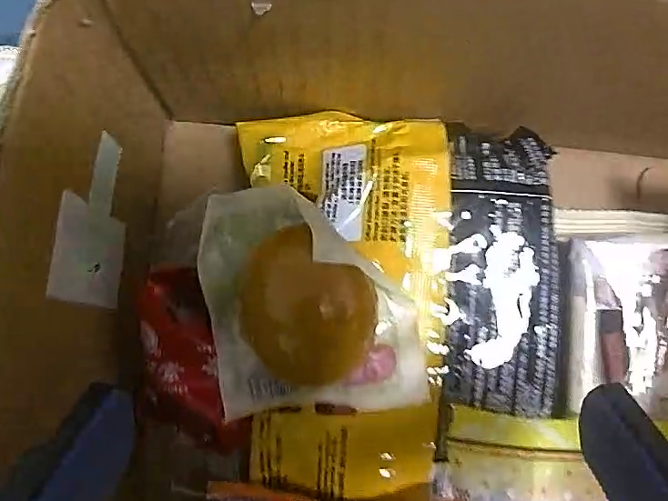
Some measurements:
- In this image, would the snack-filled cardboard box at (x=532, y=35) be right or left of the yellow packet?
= right
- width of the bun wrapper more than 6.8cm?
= nope
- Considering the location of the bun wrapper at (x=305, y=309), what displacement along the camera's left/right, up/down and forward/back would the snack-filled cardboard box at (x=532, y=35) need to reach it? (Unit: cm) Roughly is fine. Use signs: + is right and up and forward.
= [-6, -7, 1]
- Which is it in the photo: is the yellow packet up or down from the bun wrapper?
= up
